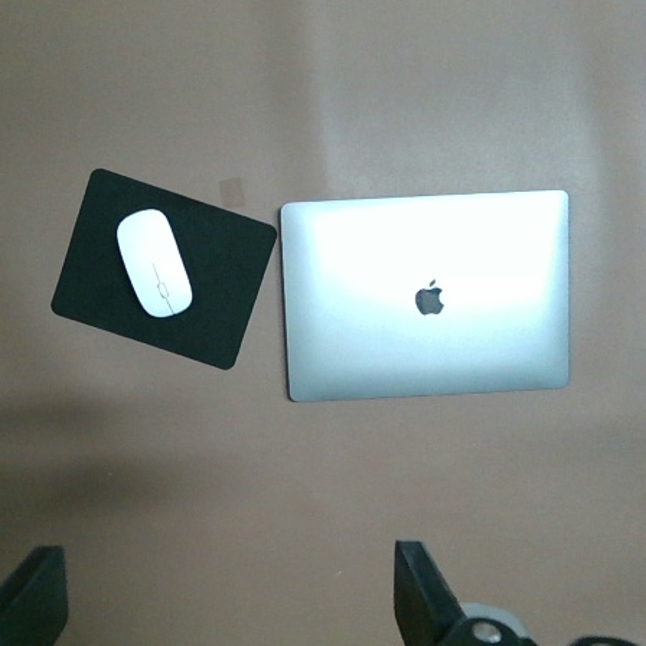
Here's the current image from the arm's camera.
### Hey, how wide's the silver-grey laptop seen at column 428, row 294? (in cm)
The span of the silver-grey laptop seen at column 428, row 294 from edge to edge is 21 cm.

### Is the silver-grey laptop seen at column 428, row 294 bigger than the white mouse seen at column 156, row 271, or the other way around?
Comparing the silver-grey laptop seen at column 428, row 294 and the white mouse seen at column 156, row 271, the one that measures more along its longest axis is the silver-grey laptop.

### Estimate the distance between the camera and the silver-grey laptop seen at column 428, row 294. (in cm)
The silver-grey laptop seen at column 428, row 294 sits 59 cm from the camera.

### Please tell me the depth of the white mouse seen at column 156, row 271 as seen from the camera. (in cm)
The white mouse seen at column 156, row 271 lies at roughly 58 cm from the camera.

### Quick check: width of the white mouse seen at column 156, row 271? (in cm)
The white mouse seen at column 156, row 271 is roughly 6 cm across.

